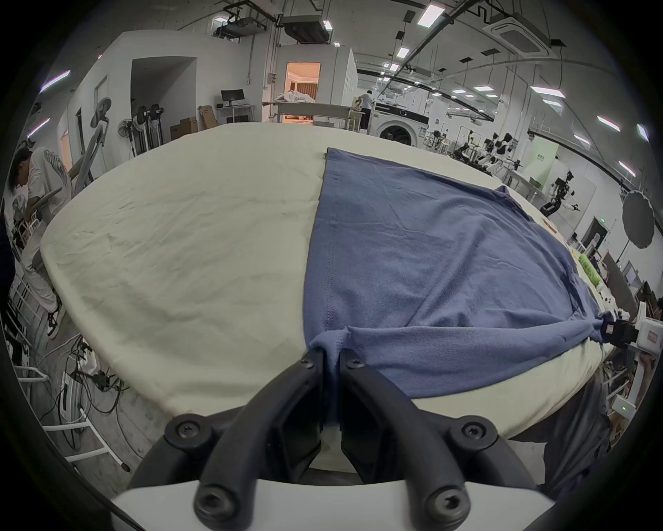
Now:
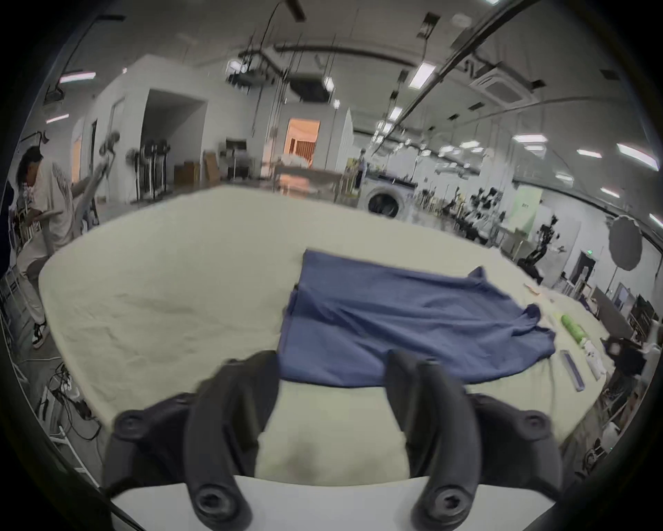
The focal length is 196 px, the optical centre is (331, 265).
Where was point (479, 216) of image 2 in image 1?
[493, 160]
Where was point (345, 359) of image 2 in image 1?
[390, 226]
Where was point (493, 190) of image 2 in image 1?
[508, 136]
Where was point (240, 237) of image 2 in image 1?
[253, 147]
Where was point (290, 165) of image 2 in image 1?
[294, 101]
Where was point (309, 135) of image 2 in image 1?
[310, 78]
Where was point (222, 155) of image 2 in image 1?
[218, 107]
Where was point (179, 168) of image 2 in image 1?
[175, 127]
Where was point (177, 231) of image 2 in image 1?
[184, 154]
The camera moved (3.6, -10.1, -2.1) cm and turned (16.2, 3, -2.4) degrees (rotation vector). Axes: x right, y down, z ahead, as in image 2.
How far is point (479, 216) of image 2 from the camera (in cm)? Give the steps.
Same point in image 1: (493, 160)
Lens distortion: too large to triangulate
Estimated depth: about 411.4 cm
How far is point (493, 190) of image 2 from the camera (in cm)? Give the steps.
Same point in image 1: (508, 136)
Lens distortion: too large to triangulate
Estimated depth: about 359.8 cm
